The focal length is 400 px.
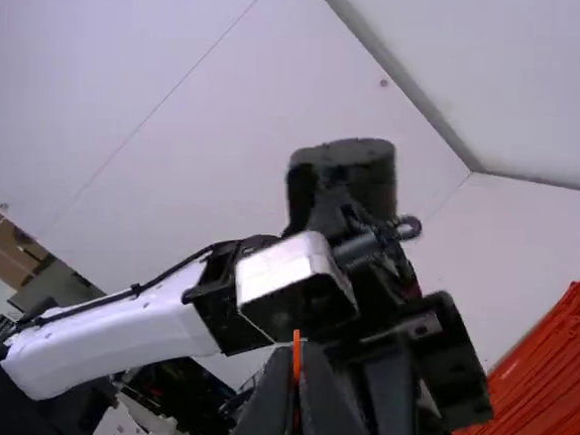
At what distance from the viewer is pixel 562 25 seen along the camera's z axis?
0.472m

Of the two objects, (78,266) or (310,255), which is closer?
(310,255)

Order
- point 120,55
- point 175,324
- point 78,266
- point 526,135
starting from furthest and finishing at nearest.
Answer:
point 78,266 > point 120,55 > point 526,135 > point 175,324

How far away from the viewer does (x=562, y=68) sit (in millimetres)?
518

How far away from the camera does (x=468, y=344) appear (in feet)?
0.622

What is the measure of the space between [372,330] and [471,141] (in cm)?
81.8

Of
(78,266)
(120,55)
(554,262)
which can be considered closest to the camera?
(554,262)

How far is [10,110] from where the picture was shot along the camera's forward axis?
0.758 meters

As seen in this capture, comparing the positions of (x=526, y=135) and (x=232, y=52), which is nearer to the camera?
(x=526, y=135)

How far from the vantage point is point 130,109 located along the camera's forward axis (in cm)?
78.6

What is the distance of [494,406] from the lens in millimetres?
489

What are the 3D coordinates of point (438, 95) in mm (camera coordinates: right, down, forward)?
(319, -262, 845)

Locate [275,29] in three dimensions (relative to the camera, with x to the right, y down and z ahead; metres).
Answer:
(-0.028, -0.378, 0.796)

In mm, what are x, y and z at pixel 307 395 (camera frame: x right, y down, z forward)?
(3, 31, 68)

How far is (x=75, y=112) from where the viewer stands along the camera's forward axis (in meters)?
0.773

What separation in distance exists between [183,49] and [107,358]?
648 mm

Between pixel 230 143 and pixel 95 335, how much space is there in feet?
1.910

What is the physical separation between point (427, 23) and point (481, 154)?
0.343m

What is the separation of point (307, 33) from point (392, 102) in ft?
0.769

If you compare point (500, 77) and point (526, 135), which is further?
point (526, 135)

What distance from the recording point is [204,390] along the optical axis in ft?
6.112

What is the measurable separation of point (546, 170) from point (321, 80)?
46.9cm

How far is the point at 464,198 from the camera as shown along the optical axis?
0.883 metres
